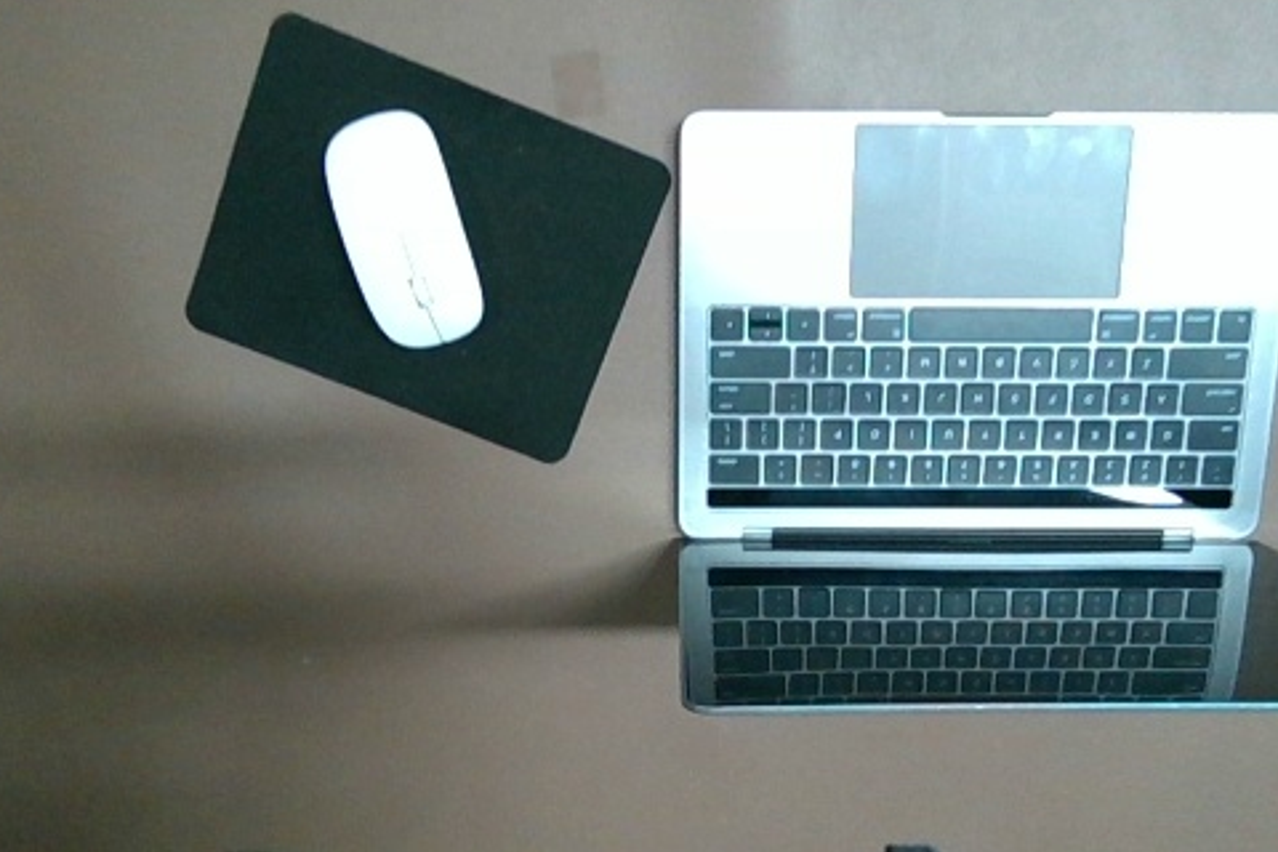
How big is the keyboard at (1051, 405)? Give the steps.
Real size ≈ 27.3 cm
Edges: (708, 402), (1243, 407)
Apparent size = √((1243 - 708)² + (407 - 402)²) = 535 px
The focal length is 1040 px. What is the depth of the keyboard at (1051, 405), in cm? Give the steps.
Distance = focal length × real size / apparent size = 1040 × 27.3 / 535 = 53.1 cm
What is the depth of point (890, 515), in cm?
53.6
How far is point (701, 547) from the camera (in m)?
0.540
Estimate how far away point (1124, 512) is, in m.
0.535
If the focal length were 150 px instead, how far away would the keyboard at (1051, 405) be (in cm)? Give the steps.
Distance = focal length × real size / apparent size = 150 × 27.3 / 535 = 7.7 cm
